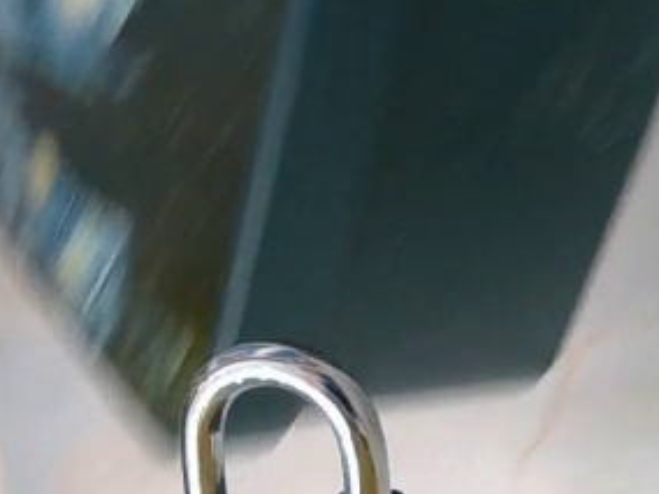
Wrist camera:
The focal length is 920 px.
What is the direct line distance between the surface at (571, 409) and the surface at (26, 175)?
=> 10.8 cm
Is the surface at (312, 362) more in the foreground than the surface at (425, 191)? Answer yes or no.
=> yes
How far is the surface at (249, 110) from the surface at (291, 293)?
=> 2.3 cm
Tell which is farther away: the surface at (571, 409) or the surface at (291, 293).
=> the surface at (571, 409)
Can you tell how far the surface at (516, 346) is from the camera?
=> 15.5 cm
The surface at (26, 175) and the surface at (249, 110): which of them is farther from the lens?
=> the surface at (26, 175)
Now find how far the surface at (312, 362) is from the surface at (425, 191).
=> 4.8 cm
